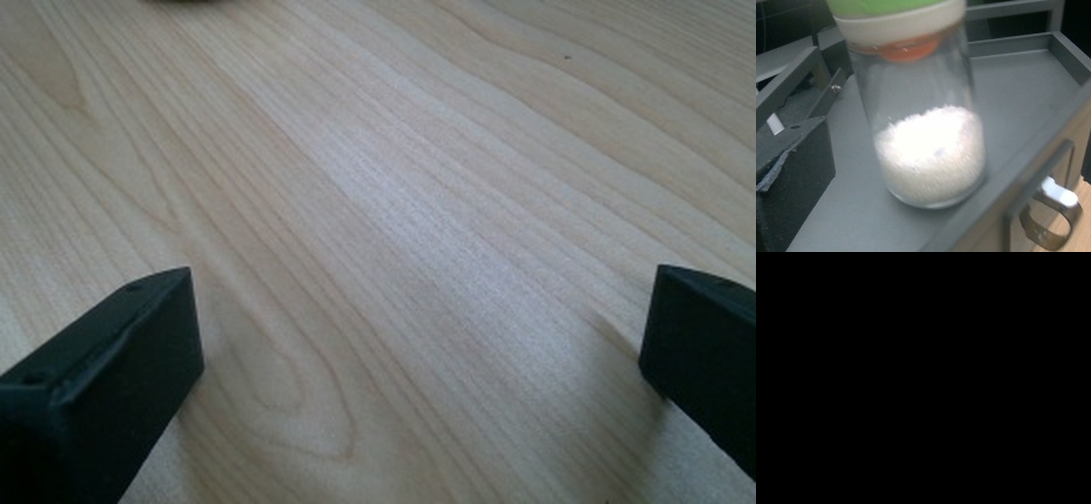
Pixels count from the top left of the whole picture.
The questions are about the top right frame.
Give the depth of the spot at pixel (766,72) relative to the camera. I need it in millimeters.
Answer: I'd say 1664 mm.
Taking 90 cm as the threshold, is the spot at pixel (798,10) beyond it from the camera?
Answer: Yes
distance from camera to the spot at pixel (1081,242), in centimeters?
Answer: Maybe 21.4 cm.
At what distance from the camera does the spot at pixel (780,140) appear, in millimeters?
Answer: Roughly 76 mm.
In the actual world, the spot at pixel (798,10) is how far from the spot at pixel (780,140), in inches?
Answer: I'd say 77.4 in.
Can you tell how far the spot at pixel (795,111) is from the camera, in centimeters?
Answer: Maybe 177.9 cm.
